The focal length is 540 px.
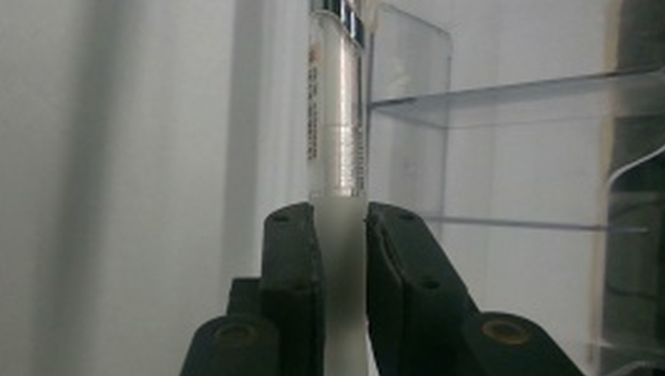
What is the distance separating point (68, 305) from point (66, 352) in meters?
0.012

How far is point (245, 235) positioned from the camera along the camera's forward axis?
0.541 feet

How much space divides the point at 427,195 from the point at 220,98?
11.2 cm

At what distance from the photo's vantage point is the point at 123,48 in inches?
5.41

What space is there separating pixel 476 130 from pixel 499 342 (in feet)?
0.702

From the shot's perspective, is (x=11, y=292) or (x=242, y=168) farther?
(x=242, y=168)

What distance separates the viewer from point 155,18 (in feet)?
0.473

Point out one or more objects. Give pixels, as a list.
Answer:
- organizer (571, 170)
- clear pen (337, 108)

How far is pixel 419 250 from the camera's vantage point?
0.282ft

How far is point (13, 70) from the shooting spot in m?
0.118

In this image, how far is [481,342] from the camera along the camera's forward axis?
6.8 cm

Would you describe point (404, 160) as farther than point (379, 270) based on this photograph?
Yes

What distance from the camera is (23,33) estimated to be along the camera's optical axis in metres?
0.120

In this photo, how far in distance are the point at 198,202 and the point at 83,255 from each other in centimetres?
3.6

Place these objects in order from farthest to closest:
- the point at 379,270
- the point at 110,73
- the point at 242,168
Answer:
the point at 242,168 → the point at 110,73 → the point at 379,270

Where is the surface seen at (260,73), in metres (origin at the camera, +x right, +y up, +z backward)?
(-0.023, 0.036, -0.170)

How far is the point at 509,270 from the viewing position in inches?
11.34

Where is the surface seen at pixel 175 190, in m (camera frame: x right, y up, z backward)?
(-0.044, -0.001, -0.147)
